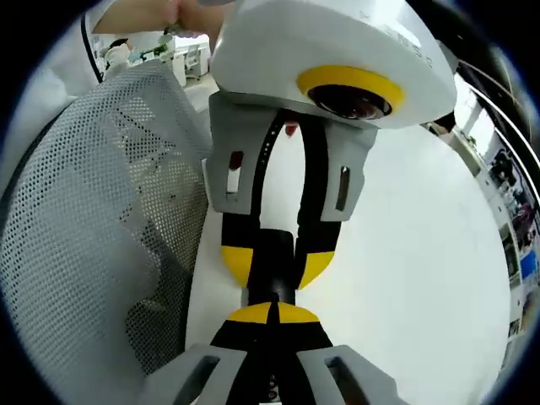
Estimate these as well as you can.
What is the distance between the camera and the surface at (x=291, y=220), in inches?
7.3 in
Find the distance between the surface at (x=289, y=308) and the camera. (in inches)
3.8 in
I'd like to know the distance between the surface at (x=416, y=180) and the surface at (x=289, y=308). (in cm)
35.3 cm
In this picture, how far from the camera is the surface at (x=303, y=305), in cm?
14.2 cm
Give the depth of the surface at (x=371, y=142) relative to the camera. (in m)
0.088 m
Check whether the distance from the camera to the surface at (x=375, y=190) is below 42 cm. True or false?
true
